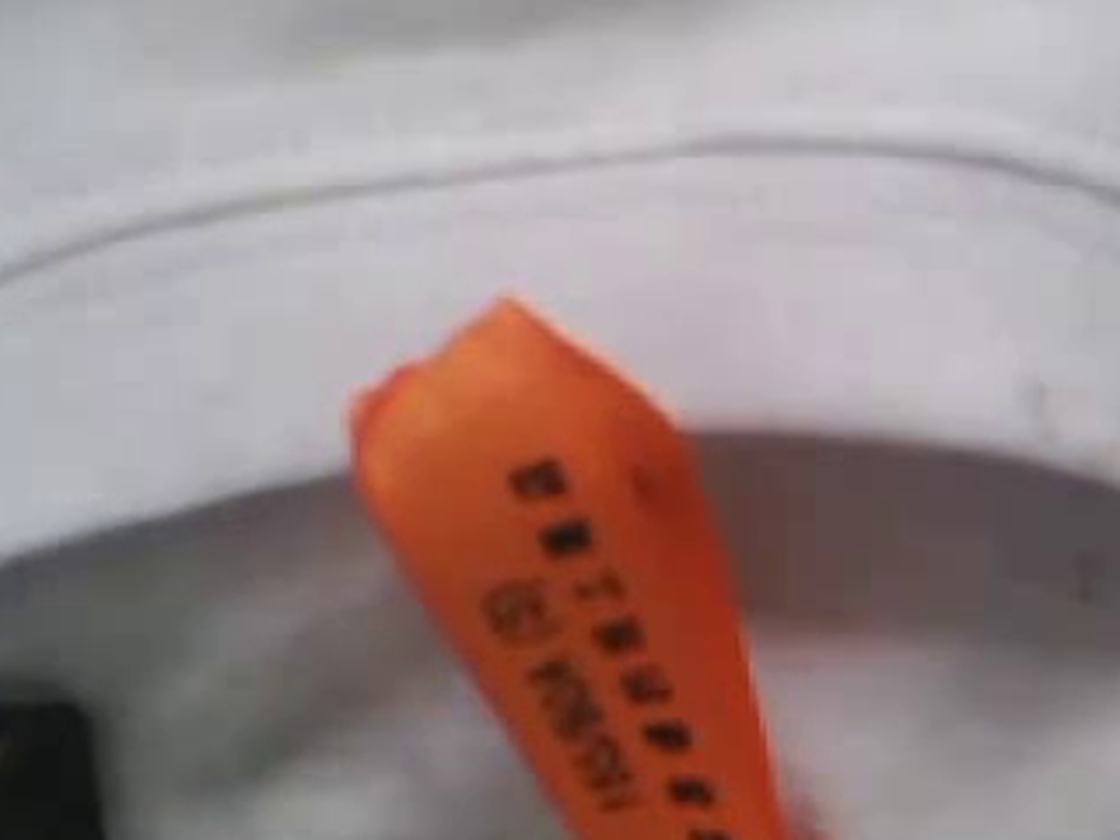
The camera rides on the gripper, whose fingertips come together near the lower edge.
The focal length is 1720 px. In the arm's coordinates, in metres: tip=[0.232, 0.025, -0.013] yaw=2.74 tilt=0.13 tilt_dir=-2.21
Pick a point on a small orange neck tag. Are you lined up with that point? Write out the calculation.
Small orange neck tag: at (593, 631)
Where the gripper would land: (776, 818)
Offset right in the picture ≈ -0.011 m
Offset up in the picture ≈ 0.017 m
Picture right, in the arm's axes = (cos(yaw), sin(yaw)) = (cos(2.74), sin(2.74)) = (-0.920, 0.391)
Picture up, in the arm's axes = (-sin(yaw), cos(yaw)) = (-0.391, -0.920)
Move = offset right · picture right + offset up · picture up = -0.011 · (-0.920, 0.391) + 0.017 · (-0.391, -0.920) = (0.003, -0.020) m
Goal = tip + move = (0.232, 0.025) + (0.003, -0.020) = (0.235, 0.005) m
Length of the move = √(0.003² + (-0.020)²) = 0.02022 m
Lined up (within 0.02 m)? 0.02022 ≥ 0.02, so no
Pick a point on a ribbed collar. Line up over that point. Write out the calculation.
Ribbed collar: at (796, 264)
Where the gripper would land: (776, 818)
Offset right in the picture ≈ 0.001 m
Offset up in the picture ≈ 0.039 m
Picture right, in the arm's axes = (cos(yaw), sin(yaw)) = (cos(2.74), sin(2.74)) = (-0.920, 0.391)
Picture up, in the arm's axes = (-sin(yaw), cos(yaw)) = (-0.391, -0.920)
Move = offset right · picture right + offset up · picture up = 0.001 · (-0.920, 0.391) + 0.039 · (-0.391, -0.920) = (-0.016, -0.035) m
Goal = tip + move = (0.232, 0.025) + (-0.016, -0.035) = (0.216, -0.010) m
Length of the move = √((-0.016)² + (-0.035)²) = 0.038 m
Lined up before the move (within 0.02 m)? 0.038 ≥ 0.02, so no
